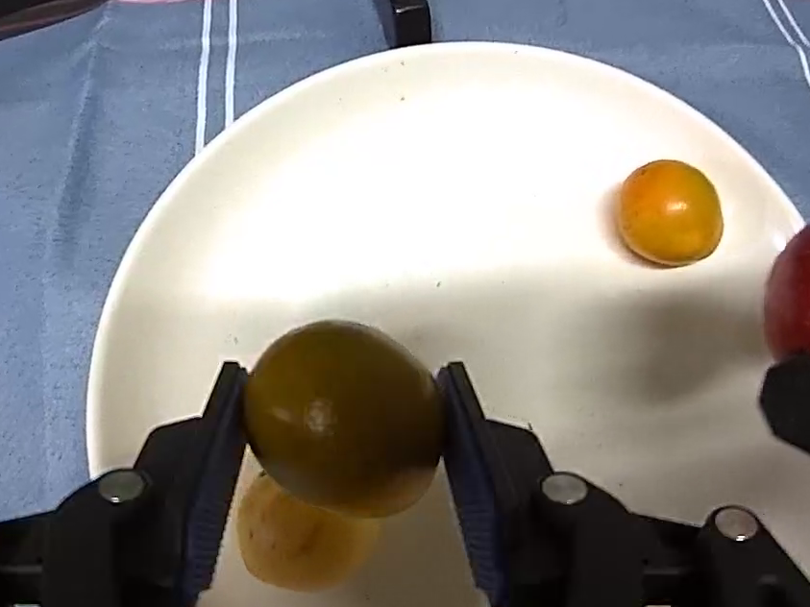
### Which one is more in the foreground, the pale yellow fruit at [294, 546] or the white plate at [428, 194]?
The pale yellow fruit

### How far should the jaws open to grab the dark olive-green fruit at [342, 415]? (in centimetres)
Around 3.7 centimetres

